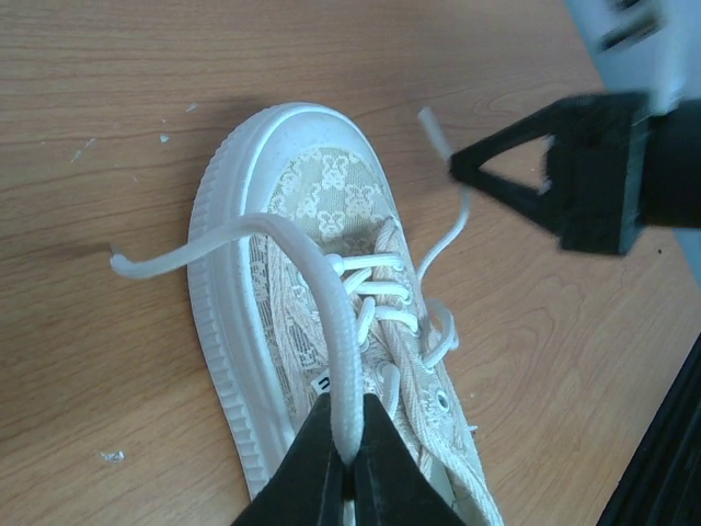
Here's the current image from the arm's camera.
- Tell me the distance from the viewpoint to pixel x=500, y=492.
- approximately 258 mm
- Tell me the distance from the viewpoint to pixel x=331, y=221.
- approximately 198 mm
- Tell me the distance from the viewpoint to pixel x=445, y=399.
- approximately 162 mm
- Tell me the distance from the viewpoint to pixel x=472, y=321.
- approximately 286 mm
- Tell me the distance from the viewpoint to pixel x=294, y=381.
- approximately 152 mm
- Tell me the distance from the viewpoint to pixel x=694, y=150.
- approximately 166 mm
